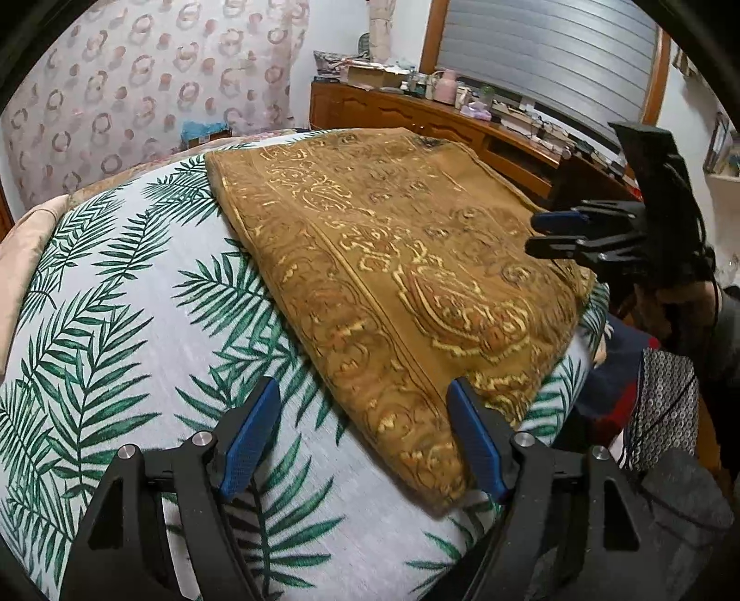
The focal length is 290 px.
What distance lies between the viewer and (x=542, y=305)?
0.456 ft

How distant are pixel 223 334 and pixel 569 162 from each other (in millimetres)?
845

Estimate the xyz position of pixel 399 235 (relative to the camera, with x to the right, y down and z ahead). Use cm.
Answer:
(2.3, -4.9, 17.5)

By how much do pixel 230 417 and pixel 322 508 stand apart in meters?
0.050

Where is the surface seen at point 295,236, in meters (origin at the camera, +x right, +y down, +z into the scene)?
(-0.038, -0.043, 0.154)

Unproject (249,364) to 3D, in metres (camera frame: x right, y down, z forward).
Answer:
(-0.054, 0.025, 0.128)

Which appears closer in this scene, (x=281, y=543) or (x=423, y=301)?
(x=281, y=543)

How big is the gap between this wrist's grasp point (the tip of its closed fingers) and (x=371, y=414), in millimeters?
27

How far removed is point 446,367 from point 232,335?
0.342ft

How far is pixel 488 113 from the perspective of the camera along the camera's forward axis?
1.101 meters

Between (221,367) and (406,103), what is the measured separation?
5.307ft

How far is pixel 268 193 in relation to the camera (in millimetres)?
195

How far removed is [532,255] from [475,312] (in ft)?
0.304

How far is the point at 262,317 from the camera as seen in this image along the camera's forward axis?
14.7 cm

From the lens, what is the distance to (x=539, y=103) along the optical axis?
1.037m

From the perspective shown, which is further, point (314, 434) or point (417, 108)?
point (417, 108)

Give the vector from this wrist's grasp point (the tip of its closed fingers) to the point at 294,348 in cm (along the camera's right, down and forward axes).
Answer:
(-3.3, -1.7, 0.8)

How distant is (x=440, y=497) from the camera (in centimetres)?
8.8

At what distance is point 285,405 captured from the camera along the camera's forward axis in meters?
0.118

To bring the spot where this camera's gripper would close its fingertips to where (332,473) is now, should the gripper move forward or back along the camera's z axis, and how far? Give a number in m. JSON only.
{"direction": "back", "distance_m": 0.029}

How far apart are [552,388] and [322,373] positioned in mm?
135

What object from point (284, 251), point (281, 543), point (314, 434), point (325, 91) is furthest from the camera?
point (325, 91)

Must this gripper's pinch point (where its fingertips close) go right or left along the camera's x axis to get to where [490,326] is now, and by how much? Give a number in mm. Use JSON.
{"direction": "right", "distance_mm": 58}

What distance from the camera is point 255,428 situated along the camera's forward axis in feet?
0.282

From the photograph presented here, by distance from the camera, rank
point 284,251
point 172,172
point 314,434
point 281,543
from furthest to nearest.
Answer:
point 172,172, point 284,251, point 314,434, point 281,543

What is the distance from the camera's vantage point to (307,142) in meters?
0.290

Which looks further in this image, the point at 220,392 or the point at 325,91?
the point at 325,91
